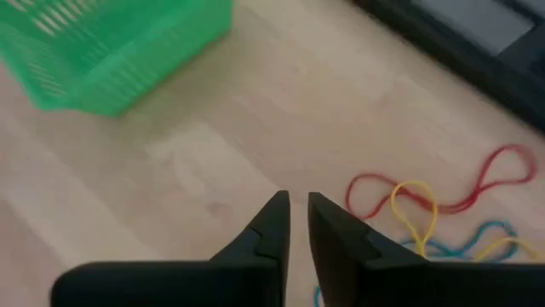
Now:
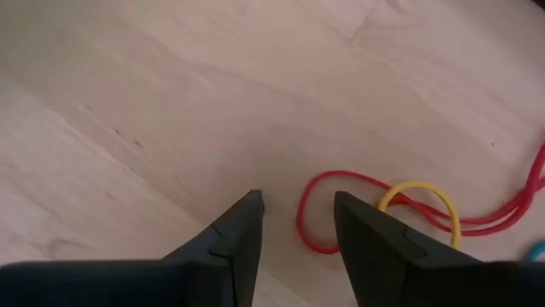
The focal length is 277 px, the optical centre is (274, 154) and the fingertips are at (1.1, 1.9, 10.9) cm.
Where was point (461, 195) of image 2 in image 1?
[440, 190]
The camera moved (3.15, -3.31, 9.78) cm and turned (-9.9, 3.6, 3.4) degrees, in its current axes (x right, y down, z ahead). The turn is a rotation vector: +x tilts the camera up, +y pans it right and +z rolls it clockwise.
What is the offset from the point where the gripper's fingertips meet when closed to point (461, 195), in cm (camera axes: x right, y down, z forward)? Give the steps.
Same point in image 1: (440, 190)
Lens distortion: small
With the camera's turn undone = (440, 190) rotated by (9.9, -3.6, -3.4) degrees = (417, 133)
Parallax in y = 133 - 195 = -62 px
Pixels from centre = 133 - 154 = -21 px
Depth = (focal length * move down - pixels from centre * move ahead) / parallax = (277 * (-3.31) - (-21) * 9.78) / (-62) = (-916.87 - (-205.38)) / (-62) = -711.49 / (-62) = 11.5 cm
Right of the camera = (x - centre x) * depth / focal length = (461 - 274) * 11.5 / 277 = 7.8 cm
Down from the camera = (y - centre y) * depth / focal length = (195 - 154) * 11.5 / 277 = 1.7 cm
Offset = (right, down, depth) - fingertips = (7.8, 1.7, 11.5) - (1.1, 1.9, 10.9) = (6.7, -0.2, 0.6) cm
Between the fingers? no
